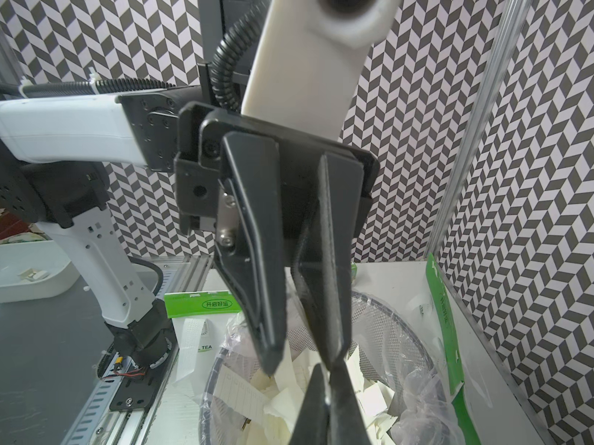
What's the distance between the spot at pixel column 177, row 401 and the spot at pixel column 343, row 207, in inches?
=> 3.4 inches
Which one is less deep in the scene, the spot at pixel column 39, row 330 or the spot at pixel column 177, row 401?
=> the spot at pixel column 177, row 401
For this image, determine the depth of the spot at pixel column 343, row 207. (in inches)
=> 3.9 inches
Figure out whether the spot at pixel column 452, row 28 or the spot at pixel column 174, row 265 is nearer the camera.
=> the spot at pixel column 452, row 28
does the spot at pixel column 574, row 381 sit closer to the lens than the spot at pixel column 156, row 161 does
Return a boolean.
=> false
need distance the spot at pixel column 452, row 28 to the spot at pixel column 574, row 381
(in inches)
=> 25.2 inches
